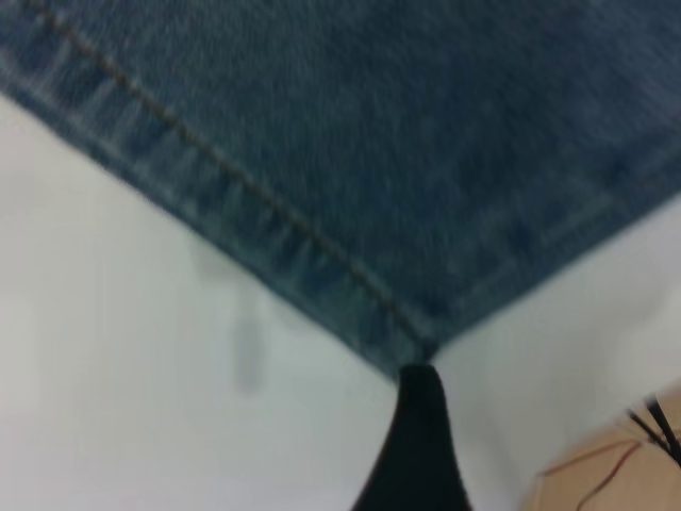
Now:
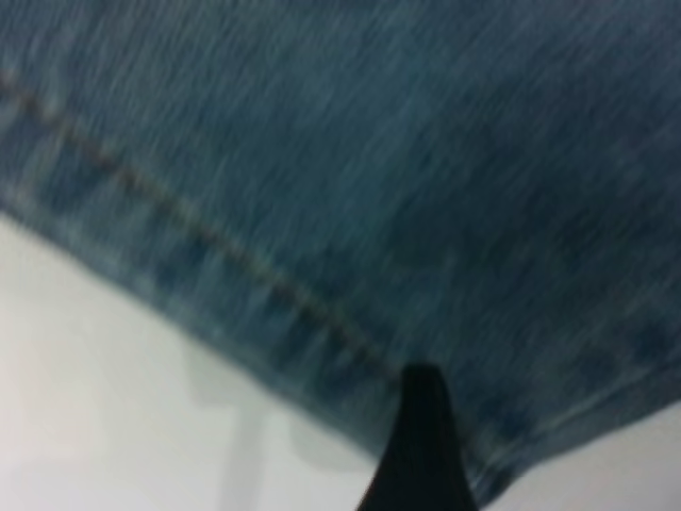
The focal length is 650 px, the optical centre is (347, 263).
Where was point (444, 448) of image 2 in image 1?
on the gripper
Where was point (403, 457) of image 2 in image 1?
on the gripper
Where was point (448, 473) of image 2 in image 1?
on the gripper
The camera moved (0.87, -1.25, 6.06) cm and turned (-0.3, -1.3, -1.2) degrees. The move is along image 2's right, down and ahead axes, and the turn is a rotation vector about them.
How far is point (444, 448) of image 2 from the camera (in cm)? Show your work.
Same point in image 1: it moves with the camera, so can't triangulate
Depth: about 9.6 cm
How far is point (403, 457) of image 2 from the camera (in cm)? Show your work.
Same point in image 1: it moves with the camera, so can't triangulate
Depth: about 9.4 cm
